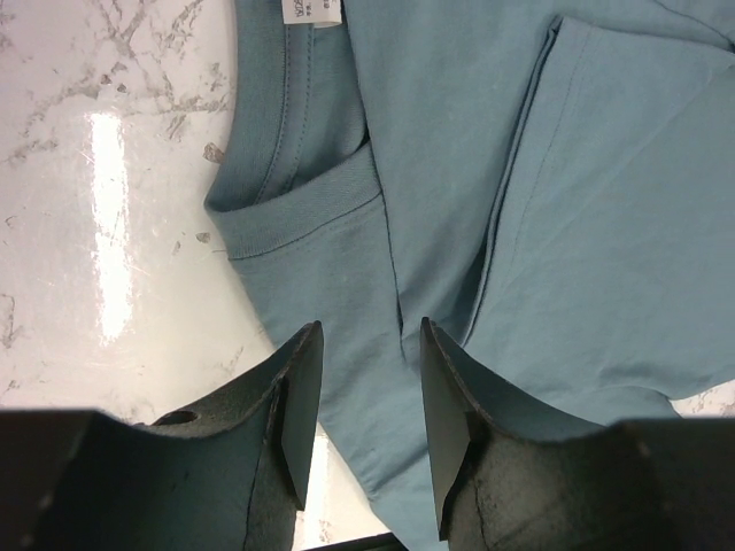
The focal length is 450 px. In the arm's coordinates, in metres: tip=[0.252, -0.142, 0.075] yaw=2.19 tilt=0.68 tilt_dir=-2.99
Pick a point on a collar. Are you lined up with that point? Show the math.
Collar: at (298, 218)
Spot straight below the gripper: (322, 282)
Offset right in the picture: about -0.012 m
Offset up in the picture: about 0.030 m
Picture right, in the arm's axes = (cos(yaw), sin(yaw)) = (cos(2.19), sin(2.19)) = (-0.580, 0.814)
Picture up, in the arm's axes = (-sin(yaw), cos(yaw)) = (-0.814, -0.580)
Move = offset right * picture right + offset up * picture up = -0.012 * (-0.580, 0.814) + 0.030 * (-0.814, -0.580) = (-0.017, -0.027) m
Goal = tip + move = (0.252, -0.142) + (-0.017, -0.027) = (0.235, -0.169) m
Distance to move = sqrt((-0.017)^2 + (-0.027)^2) = 0.032 m
Lined up (within 0.02 m)? 0.032 >= 0.02, so no
